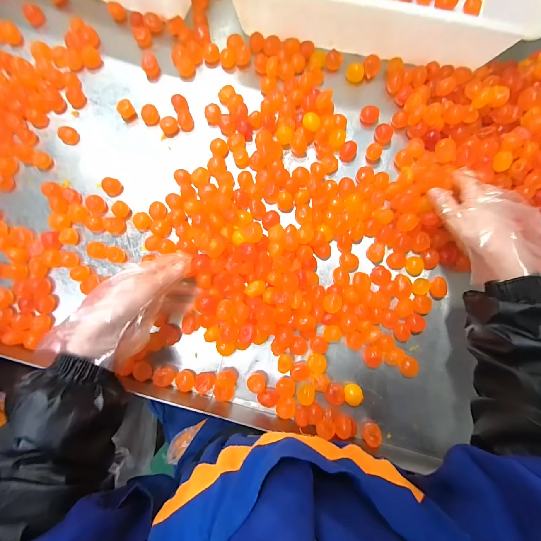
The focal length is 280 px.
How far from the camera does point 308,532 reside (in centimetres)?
16.8

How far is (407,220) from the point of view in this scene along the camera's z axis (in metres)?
0.369

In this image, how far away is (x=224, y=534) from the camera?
179 mm

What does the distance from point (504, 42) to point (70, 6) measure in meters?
0.649

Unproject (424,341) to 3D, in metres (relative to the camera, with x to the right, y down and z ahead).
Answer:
(0.215, 0.099, 0.386)

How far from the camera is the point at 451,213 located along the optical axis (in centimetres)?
33.2

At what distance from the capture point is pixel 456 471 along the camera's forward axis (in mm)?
232

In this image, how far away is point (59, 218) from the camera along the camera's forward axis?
0.401 metres

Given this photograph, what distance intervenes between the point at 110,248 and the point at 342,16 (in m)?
0.454

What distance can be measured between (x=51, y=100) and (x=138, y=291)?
35.5 centimetres

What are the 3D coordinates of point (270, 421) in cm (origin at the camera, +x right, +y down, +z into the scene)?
(0.0, 20.4, 37.5)

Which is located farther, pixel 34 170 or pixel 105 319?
pixel 34 170

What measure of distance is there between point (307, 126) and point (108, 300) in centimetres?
34.4

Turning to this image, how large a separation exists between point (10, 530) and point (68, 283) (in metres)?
0.280

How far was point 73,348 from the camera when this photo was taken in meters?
0.272

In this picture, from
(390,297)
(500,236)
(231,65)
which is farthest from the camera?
(231,65)

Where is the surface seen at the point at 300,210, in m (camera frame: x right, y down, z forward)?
(0.044, -0.088, 0.401)

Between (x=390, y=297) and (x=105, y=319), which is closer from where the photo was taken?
(x=105, y=319)

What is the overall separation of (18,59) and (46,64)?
4.3 centimetres

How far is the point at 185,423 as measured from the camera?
0.412 m

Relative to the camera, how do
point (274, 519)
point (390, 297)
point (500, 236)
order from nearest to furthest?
point (274, 519) < point (500, 236) < point (390, 297)

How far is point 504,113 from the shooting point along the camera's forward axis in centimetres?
38.7

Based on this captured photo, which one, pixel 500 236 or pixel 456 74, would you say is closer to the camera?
pixel 500 236
